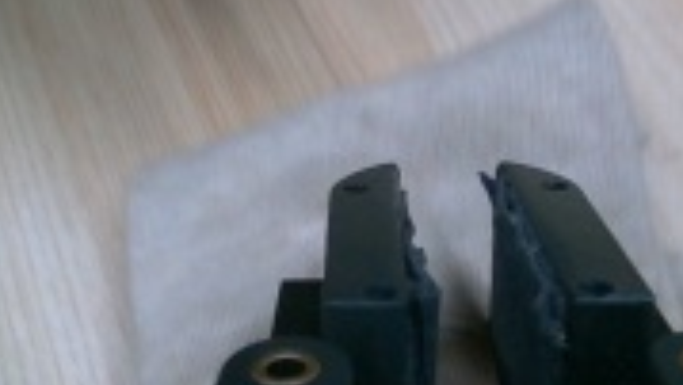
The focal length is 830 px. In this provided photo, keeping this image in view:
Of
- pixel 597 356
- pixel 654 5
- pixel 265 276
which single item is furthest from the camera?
pixel 654 5

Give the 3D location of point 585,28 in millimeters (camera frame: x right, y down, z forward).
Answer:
(50, -33, 165)

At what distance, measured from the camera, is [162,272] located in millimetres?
147

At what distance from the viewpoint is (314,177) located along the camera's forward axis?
5.89 inches

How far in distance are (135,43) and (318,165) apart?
0.052m

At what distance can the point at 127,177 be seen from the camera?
0.159 m

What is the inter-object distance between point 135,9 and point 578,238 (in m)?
0.129

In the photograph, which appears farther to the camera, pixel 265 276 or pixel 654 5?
pixel 654 5

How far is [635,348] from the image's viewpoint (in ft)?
0.216

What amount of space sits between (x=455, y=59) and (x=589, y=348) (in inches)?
4.14

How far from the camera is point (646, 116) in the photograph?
157 millimetres

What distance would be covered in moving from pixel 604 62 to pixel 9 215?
4.62 inches

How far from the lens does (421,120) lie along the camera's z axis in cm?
14.6

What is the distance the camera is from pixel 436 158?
0.439 ft

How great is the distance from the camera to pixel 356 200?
0.287ft

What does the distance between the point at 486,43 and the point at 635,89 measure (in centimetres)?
3.1

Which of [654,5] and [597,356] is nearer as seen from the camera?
[597,356]

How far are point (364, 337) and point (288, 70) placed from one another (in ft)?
0.349

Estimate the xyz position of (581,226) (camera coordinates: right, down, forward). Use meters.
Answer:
(0.023, 0.003, 0.077)

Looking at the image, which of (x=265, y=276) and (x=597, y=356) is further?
(x=265, y=276)

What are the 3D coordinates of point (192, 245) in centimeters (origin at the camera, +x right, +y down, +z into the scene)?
(-2.6, 0.9, 14.6)

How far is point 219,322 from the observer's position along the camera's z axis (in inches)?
5.30

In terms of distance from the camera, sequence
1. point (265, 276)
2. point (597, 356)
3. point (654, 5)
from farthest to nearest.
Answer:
point (654, 5) → point (265, 276) → point (597, 356)
